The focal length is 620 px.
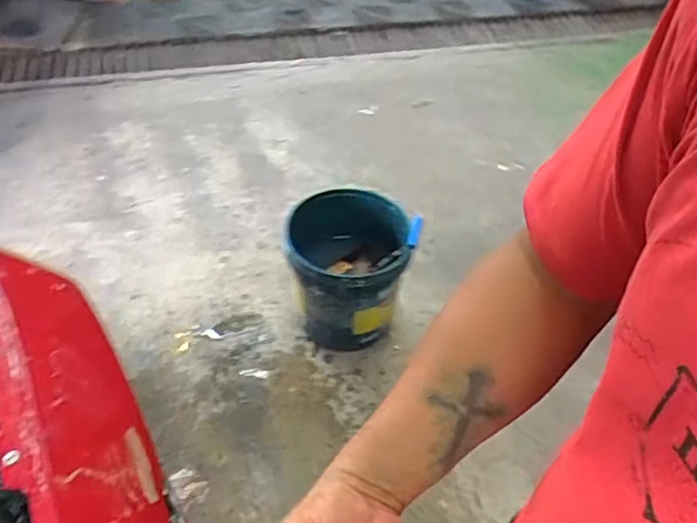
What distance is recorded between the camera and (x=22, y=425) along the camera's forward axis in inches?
25.85

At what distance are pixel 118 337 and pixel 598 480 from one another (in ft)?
4.918

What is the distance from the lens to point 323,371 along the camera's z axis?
159.8 centimetres

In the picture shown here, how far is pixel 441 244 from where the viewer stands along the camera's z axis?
6.240ft

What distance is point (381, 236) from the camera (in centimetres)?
170.8

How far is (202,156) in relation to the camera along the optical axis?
2.215 m

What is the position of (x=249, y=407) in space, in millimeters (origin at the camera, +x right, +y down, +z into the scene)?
(-242, 359, 1525)

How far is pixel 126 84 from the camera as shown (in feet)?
8.628

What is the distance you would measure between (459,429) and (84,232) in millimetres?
1751

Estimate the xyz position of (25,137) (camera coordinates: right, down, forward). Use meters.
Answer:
(-1.201, -0.459, 2.306)

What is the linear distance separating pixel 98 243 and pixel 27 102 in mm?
952

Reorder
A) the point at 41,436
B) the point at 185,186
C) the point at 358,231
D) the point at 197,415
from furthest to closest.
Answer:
the point at 185,186 → the point at 358,231 → the point at 197,415 → the point at 41,436

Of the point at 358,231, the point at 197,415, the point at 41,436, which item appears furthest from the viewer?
the point at 358,231

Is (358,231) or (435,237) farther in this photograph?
(435,237)

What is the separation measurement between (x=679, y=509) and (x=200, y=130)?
2.265m

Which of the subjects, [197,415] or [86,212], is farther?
[86,212]

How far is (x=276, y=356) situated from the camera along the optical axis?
1627 mm

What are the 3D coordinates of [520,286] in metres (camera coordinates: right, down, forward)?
(0.128, 0.018, 0.464)

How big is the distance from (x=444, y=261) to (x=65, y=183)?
1285 mm

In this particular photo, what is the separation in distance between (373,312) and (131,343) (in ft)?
2.110

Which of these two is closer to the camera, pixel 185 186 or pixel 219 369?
pixel 219 369

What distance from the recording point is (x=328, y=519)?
0.407 metres

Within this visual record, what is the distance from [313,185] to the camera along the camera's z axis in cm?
215.2
